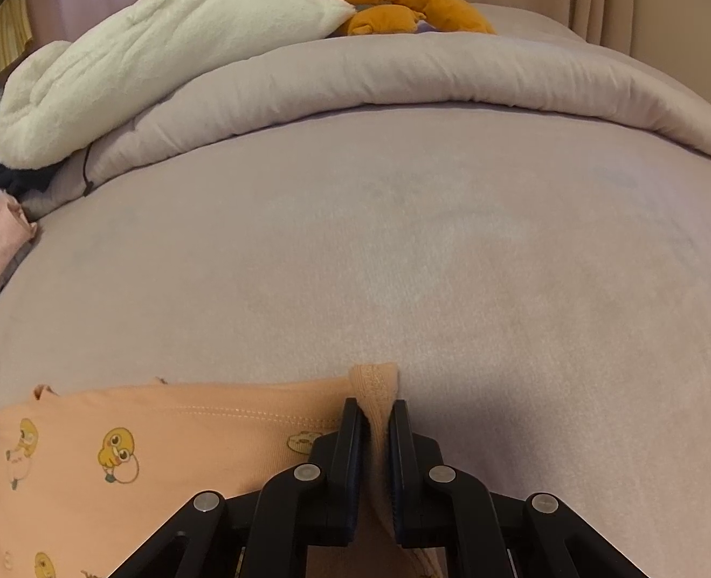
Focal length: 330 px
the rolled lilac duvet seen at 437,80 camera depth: 10.6 inches
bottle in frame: No
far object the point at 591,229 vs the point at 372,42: The point at 372,42
